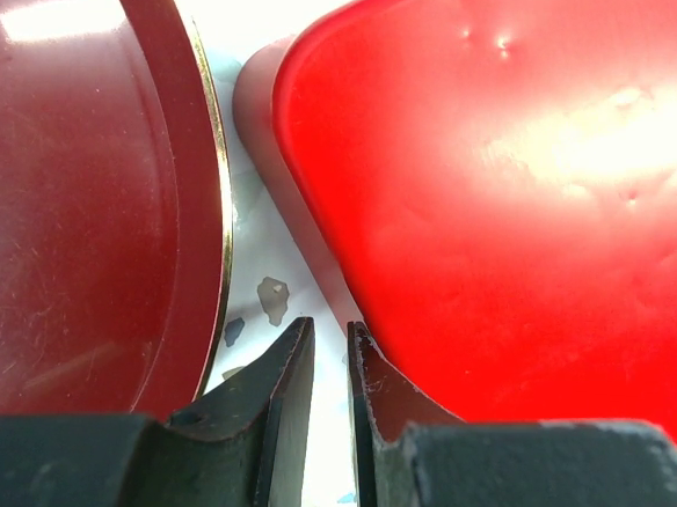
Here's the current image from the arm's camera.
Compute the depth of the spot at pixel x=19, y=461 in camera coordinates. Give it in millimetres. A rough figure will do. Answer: 32 millimetres
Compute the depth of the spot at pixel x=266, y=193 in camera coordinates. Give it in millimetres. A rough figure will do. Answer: 161 millimetres
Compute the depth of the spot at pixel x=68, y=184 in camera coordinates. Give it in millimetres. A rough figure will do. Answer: 129 millimetres
